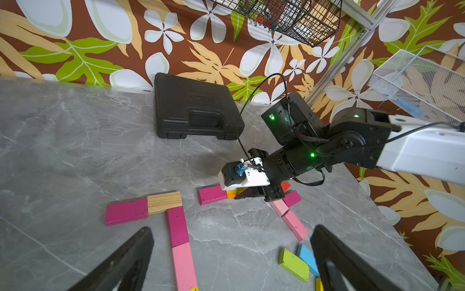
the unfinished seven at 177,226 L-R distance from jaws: 0.096 m to the left.
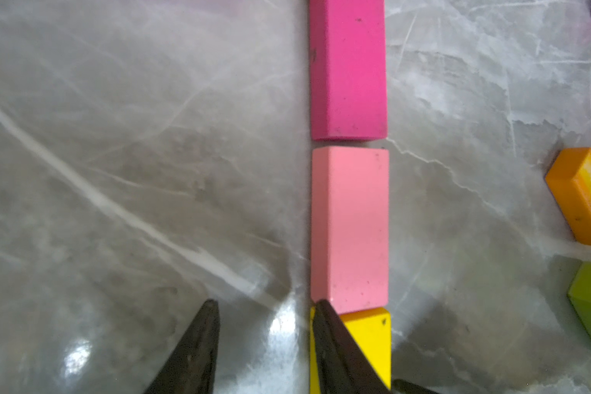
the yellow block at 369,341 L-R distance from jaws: 0.041 m to the right.
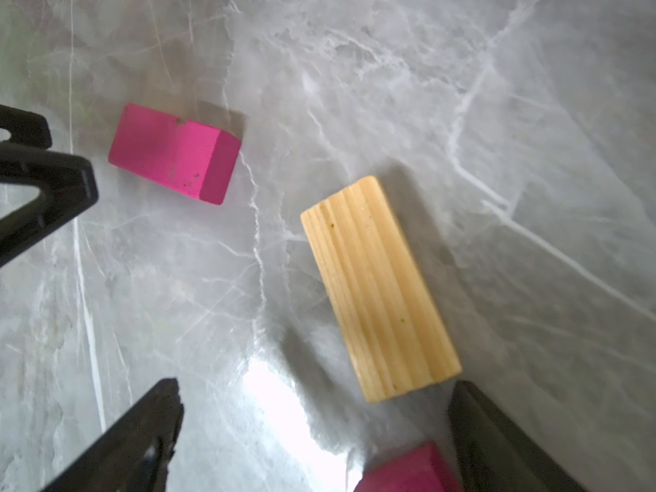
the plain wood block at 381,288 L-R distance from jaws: 0.019 m to the right.
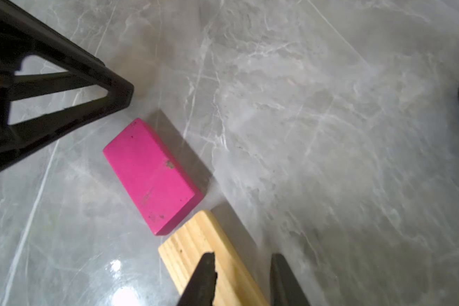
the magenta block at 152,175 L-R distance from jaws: 0.050 m to the left.
